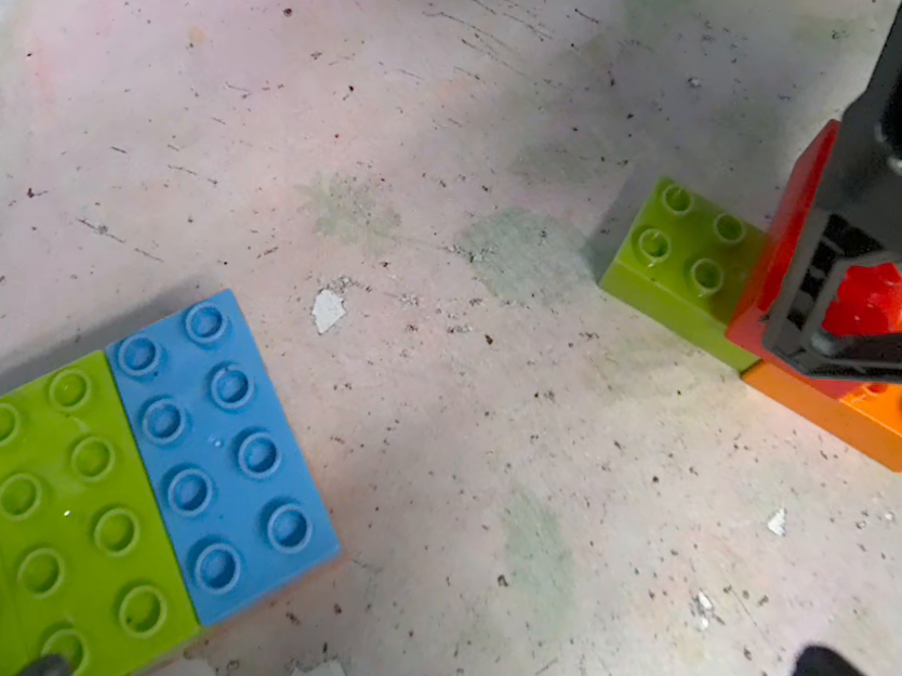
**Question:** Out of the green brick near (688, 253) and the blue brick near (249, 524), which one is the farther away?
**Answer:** That's the green brick.

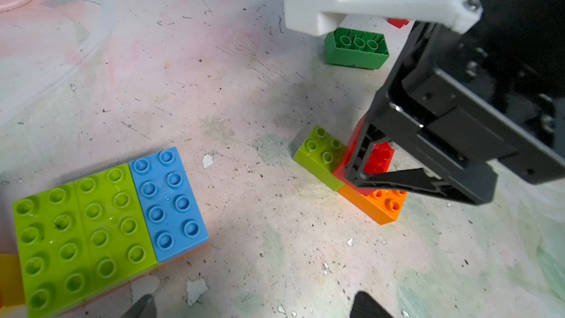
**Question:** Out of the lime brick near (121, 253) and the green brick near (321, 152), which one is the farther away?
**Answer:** That's the green brick.

